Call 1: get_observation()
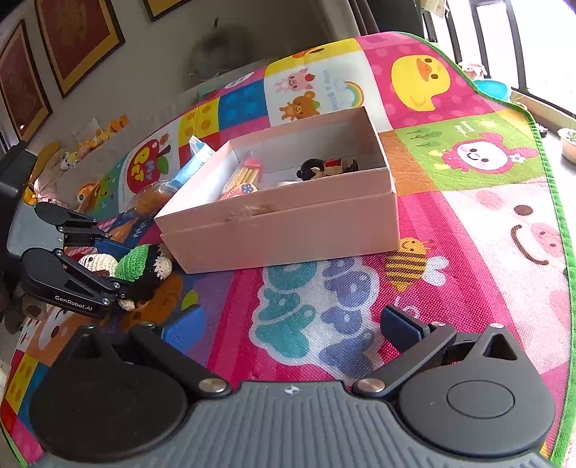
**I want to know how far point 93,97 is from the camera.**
120.3cm

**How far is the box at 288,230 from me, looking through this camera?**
19.4cm

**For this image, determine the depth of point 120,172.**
54.7cm

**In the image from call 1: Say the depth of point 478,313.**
13.0cm

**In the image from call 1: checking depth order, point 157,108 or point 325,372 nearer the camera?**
point 325,372

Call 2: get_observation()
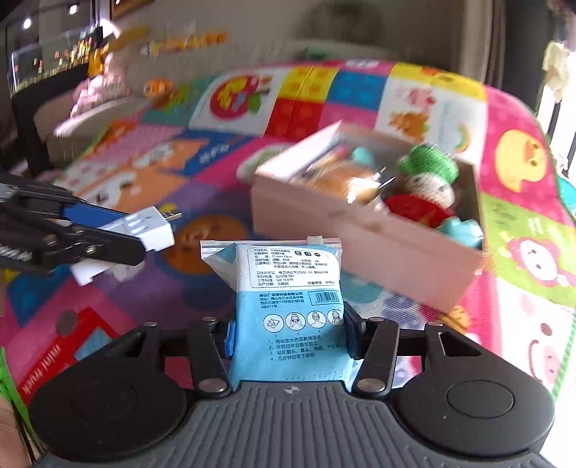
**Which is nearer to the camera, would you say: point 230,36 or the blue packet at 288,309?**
the blue packet at 288,309

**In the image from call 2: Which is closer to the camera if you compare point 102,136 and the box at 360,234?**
the box at 360,234

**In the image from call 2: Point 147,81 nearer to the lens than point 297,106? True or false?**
false

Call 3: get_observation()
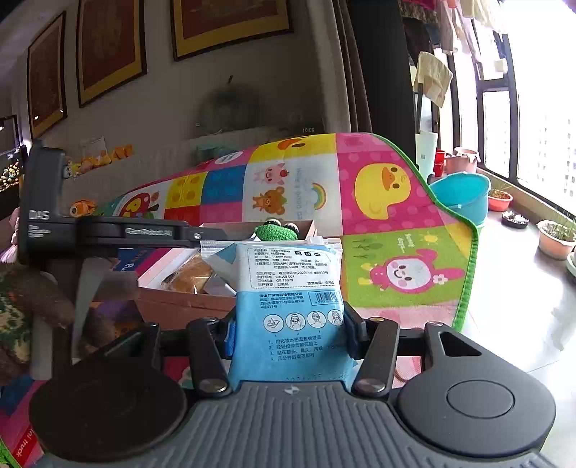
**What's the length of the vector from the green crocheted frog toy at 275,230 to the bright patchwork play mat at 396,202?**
27.5cm

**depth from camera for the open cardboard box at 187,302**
26.2cm

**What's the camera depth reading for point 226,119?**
121.2cm

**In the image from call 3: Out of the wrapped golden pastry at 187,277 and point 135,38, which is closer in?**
the wrapped golden pastry at 187,277

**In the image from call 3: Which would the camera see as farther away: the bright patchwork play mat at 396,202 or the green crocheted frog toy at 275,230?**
the bright patchwork play mat

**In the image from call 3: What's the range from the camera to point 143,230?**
17.5cm

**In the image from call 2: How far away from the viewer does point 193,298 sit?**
20.5cm

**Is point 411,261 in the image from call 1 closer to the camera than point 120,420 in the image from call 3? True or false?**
false

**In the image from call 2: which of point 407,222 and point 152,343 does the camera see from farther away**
point 407,222

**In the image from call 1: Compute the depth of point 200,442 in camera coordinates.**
3.9cm

